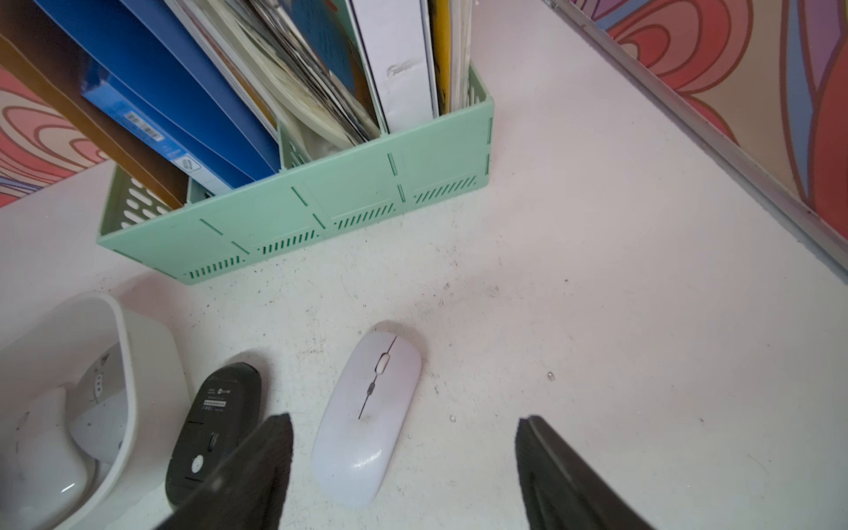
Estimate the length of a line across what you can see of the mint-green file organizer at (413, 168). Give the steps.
Real size ≈ 32.6 cm
Edges: (98, 242), (491, 130)
Size in the image = √((491 − 98)² + (242 − 130)²) = 409 px
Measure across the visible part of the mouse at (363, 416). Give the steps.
Real size ≈ 5.7 cm
Edges: (327, 404), (400, 430)
Size in the image = √((400 − 327)² + (430 − 404)²) = 77 px
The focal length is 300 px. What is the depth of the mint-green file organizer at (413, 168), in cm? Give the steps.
Distance from the camera = focal length × real size / size in the image = 300 × 32.6 / 409 = 23.9 cm
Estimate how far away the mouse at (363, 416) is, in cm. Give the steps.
Distance from the camera = focal length × real size / size in the image = 300 × 5.7 / 77 = 22.2 cm
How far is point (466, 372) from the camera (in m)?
0.233
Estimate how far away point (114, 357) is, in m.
0.262
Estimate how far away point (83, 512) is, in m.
0.182
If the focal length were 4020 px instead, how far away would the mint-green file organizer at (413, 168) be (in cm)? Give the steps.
Distance from the camera = focal length × real size / size in the image = 4020 × 32.6 / 409 = 320.4 cm
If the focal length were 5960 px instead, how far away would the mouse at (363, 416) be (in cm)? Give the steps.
Distance from the camera = focal length × real size / size in the image = 5960 × 5.7 / 77 = 441.2 cm
